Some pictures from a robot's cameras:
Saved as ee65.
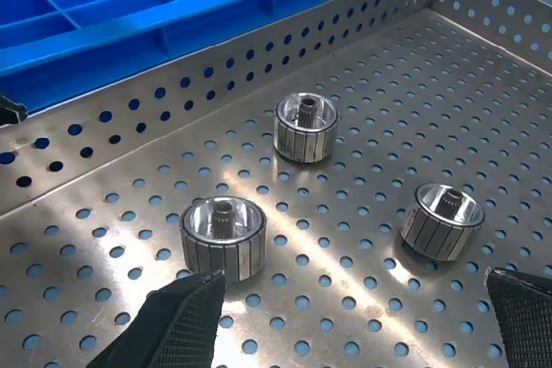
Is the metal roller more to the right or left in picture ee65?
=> Right.
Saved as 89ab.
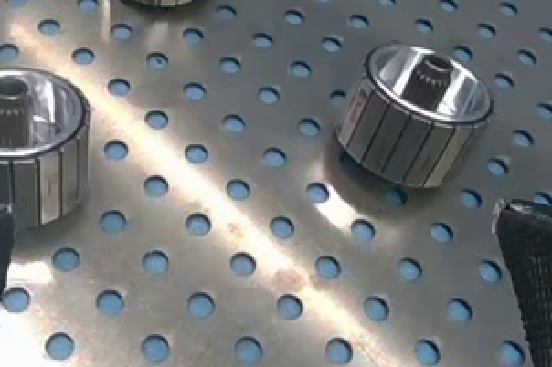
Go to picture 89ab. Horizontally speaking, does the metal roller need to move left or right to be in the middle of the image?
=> Left.
